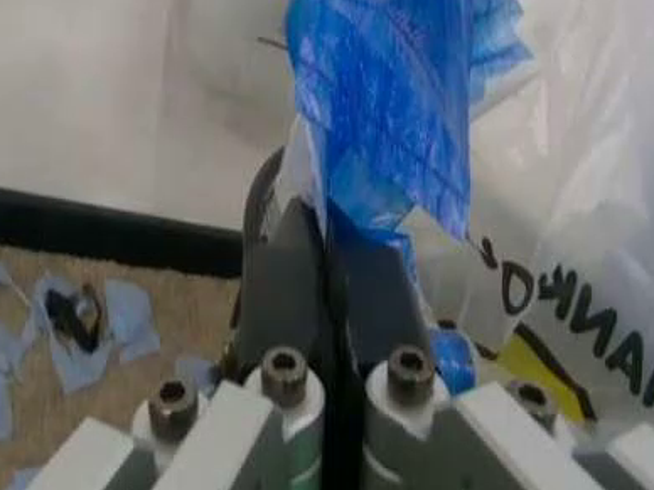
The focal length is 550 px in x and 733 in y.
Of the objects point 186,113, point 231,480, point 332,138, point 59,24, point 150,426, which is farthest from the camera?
point 186,113

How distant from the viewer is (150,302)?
54.0 centimetres

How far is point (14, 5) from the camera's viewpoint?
1.320ft

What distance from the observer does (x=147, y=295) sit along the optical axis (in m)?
0.528

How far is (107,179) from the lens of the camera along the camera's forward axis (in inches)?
19.99

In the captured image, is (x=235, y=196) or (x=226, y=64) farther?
(x=235, y=196)

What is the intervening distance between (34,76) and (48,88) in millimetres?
13

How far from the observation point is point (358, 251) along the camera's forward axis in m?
0.112

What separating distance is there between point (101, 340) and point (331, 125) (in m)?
0.433

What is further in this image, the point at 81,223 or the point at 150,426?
the point at 81,223

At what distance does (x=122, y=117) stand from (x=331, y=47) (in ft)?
1.348

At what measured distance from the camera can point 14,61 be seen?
1.390ft

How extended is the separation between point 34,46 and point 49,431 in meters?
0.238

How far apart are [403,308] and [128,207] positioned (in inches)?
19.07

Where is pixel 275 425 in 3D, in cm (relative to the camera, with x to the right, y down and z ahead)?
(-0.7, 1.9, 7.5)

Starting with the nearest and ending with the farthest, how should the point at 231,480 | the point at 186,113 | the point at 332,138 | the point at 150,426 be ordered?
the point at 231,480 < the point at 150,426 < the point at 332,138 < the point at 186,113

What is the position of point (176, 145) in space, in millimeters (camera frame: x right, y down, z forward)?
(-145, -72, 513)

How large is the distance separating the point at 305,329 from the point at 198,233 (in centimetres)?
49.9

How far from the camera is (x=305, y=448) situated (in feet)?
0.267

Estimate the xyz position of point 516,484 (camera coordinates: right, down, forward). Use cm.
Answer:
(2.1, 2.0, 6.5)

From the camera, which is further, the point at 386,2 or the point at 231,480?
the point at 386,2

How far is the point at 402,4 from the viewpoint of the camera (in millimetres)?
129

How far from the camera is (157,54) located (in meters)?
0.461
